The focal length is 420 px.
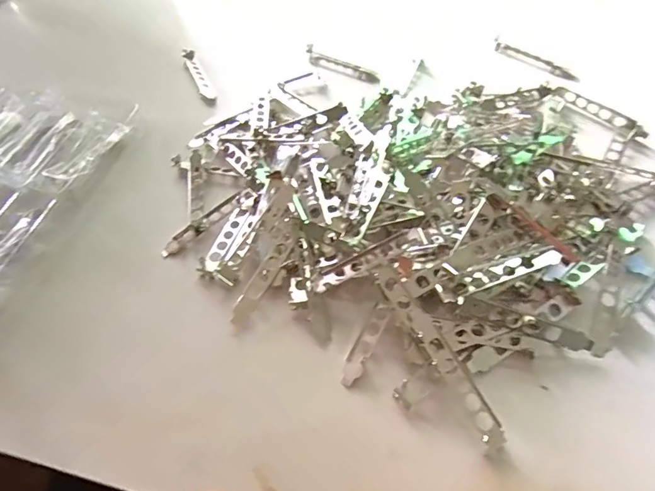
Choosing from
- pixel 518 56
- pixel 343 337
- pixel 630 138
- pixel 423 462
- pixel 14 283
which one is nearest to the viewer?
pixel 423 462

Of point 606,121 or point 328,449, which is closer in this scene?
point 328,449

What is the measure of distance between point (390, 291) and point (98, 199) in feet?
1.231

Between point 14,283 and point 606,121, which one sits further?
point 606,121

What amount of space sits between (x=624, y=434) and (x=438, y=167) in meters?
0.285

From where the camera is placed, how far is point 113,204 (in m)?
0.509

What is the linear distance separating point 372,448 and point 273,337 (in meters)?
0.128

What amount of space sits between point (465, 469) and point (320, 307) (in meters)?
0.176

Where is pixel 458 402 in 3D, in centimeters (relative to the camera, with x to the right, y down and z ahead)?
(10.5, 12.6, 33.8)

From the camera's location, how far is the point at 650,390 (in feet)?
1.126

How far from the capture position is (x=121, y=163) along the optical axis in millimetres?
533

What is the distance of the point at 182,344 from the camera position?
1.419 feet

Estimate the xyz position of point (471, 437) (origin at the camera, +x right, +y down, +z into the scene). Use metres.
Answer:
(0.112, 0.150, 0.328)

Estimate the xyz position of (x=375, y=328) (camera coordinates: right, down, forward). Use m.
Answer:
(0.043, 0.075, 0.379)

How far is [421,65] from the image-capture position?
604 millimetres

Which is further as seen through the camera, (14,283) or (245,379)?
(14,283)

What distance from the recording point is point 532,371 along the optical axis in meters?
0.360

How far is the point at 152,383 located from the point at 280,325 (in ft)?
0.507

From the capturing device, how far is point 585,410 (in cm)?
34.1

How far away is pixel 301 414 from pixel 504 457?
0.533ft

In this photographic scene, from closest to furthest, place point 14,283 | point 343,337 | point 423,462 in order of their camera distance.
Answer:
1. point 423,462
2. point 343,337
3. point 14,283

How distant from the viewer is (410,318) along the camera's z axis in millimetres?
363

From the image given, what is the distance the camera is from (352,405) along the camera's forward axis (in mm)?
357
